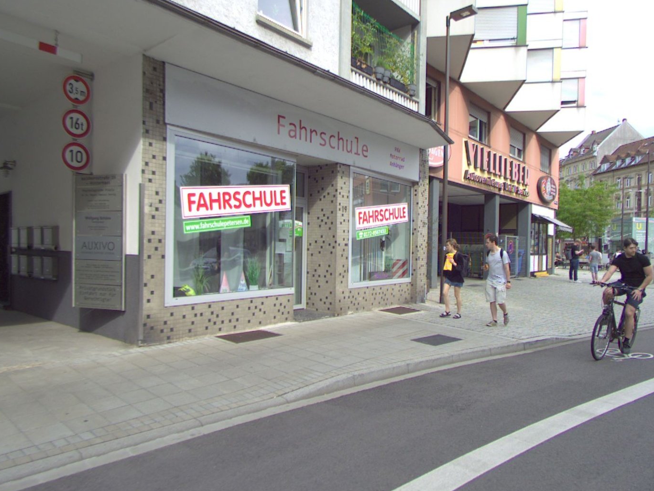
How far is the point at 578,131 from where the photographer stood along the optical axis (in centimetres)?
2416

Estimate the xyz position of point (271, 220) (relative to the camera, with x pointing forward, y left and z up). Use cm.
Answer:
(912, 108, 47)

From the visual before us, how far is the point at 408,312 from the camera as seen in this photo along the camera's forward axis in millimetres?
10296

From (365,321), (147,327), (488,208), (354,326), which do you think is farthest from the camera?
(488,208)

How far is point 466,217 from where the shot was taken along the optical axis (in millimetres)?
25503

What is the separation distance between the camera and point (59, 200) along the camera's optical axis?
798cm

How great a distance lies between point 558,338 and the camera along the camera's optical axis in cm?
875

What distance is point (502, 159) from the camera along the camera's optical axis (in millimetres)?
19817

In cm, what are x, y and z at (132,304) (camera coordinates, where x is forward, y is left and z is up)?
(634, 265, -77)

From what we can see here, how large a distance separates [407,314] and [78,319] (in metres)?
6.20

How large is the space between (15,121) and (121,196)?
4.85 meters

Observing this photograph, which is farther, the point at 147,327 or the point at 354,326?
the point at 354,326

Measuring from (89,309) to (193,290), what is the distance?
177 cm

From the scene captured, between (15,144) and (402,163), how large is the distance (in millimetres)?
8216

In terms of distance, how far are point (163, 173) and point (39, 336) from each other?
2912 millimetres

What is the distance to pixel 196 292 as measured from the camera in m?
7.18

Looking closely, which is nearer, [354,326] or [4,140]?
[354,326]

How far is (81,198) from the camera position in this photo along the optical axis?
6.60 metres

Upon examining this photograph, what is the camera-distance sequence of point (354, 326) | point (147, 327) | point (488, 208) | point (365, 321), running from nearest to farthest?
1. point (147, 327)
2. point (354, 326)
3. point (365, 321)
4. point (488, 208)

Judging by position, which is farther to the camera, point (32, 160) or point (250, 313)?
point (32, 160)

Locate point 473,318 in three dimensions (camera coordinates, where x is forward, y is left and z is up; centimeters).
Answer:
(991, -302, -146)

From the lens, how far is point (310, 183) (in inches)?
388

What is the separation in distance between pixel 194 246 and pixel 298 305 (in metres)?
2.72
